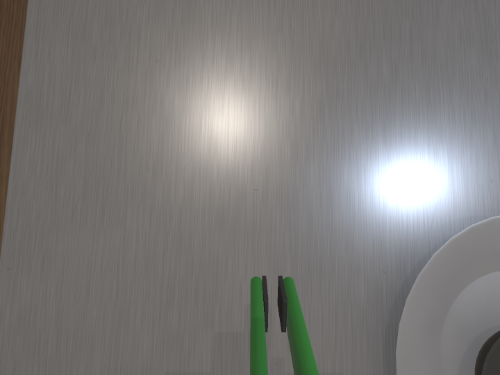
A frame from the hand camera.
the spot at (x=166, y=201) lateral offset from the jaws (centimetres; use signs: + is left): 8
the spot at (x=154, y=227) distance from fingertips (centimetres): 13
finger-to-spot at (x=63, y=336) gap (centimetres): 19
the spot at (x=166, y=201) approach depth from fingertips (centimetres): 10
